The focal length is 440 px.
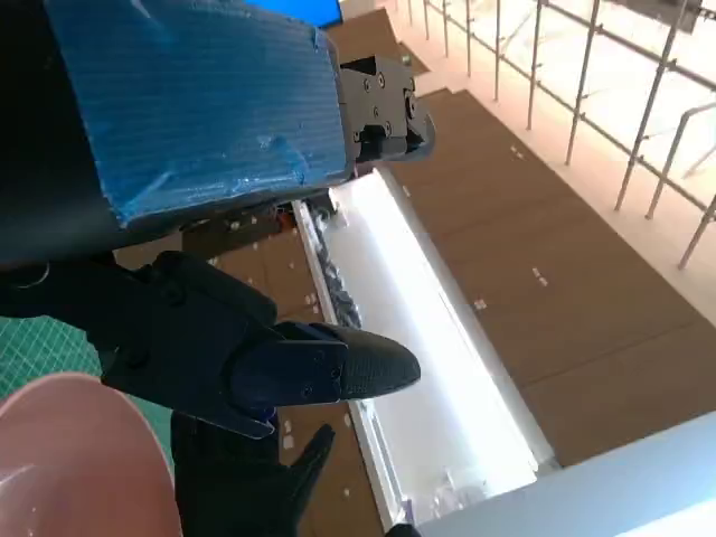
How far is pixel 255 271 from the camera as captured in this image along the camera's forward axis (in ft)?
7.641

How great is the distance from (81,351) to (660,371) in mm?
1836

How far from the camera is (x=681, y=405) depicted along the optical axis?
1516mm

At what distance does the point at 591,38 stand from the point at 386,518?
294.0cm

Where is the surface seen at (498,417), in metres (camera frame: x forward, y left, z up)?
(1.766, -0.573, -0.592)

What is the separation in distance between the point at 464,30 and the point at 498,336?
288.1cm

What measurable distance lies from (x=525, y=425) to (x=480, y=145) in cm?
162.4

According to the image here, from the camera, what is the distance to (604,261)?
6.338 ft

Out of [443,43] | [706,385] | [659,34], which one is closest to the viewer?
[706,385]

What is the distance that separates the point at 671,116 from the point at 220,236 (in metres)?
2.703

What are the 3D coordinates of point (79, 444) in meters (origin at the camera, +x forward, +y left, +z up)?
(0.315, 0.200, -0.126)

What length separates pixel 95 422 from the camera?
0.315 metres

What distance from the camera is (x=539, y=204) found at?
222.0 cm

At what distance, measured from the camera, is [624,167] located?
2.609m

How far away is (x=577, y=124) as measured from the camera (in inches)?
114.47

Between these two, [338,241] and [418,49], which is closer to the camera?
[338,241]

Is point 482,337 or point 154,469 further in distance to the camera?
point 482,337

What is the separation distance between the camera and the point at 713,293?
2.051m

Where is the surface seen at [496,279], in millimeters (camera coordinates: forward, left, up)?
(2016, -642, -36)

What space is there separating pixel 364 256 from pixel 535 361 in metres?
1.118

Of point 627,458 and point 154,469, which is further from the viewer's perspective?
point 627,458

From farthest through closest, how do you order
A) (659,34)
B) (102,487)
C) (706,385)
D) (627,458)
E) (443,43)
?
(443,43) > (659,34) > (706,385) > (627,458) > (102,487)

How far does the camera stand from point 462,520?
939 mm
